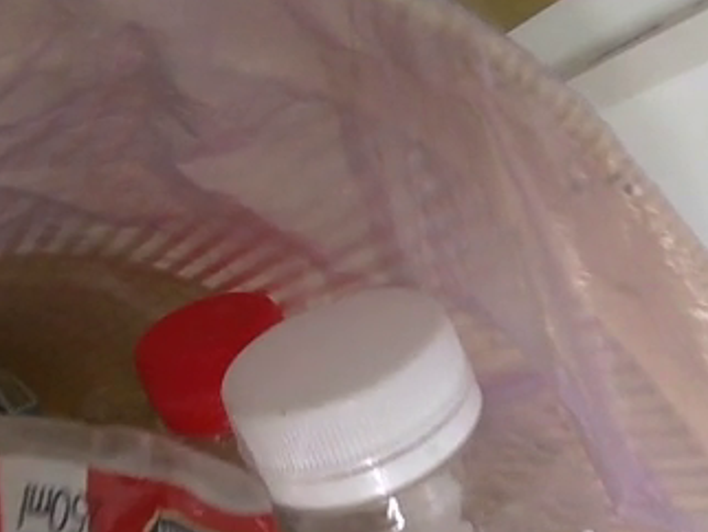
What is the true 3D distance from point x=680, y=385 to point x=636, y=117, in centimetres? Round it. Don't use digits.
thirty-seven centimetres
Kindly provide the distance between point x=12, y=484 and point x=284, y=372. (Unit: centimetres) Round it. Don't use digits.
four centimetres
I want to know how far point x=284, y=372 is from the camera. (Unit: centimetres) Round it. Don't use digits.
thirteen centimetres
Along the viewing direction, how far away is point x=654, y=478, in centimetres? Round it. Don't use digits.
fifteen centimetres
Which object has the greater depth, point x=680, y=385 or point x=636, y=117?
point x=636, y=117
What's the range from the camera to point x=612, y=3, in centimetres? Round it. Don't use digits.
forty-three centimetres
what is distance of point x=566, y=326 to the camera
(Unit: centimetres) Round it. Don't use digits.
thirteen centimetres
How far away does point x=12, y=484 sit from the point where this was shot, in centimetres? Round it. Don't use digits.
eleven centimetres
